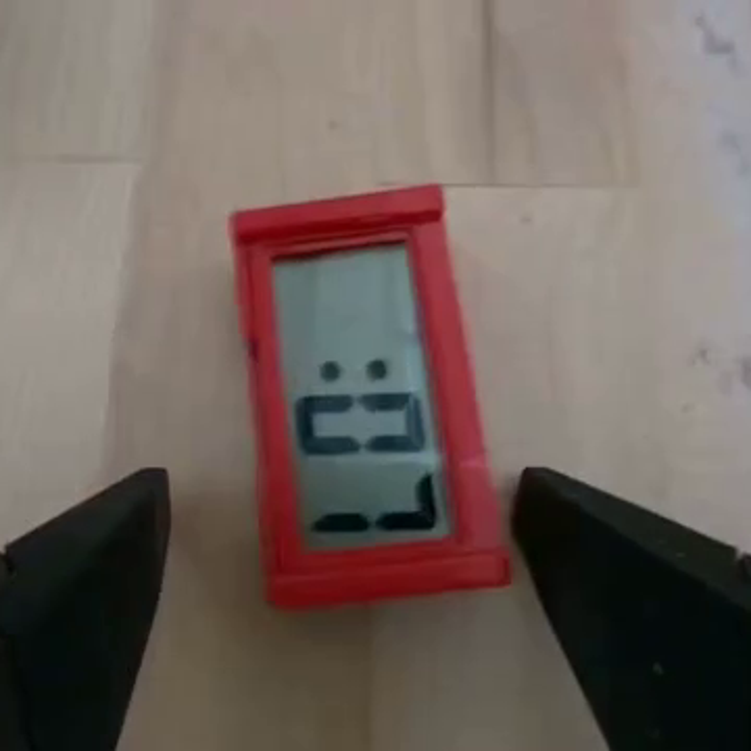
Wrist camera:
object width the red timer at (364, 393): 3.4 cm
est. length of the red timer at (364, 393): 6.2 cm
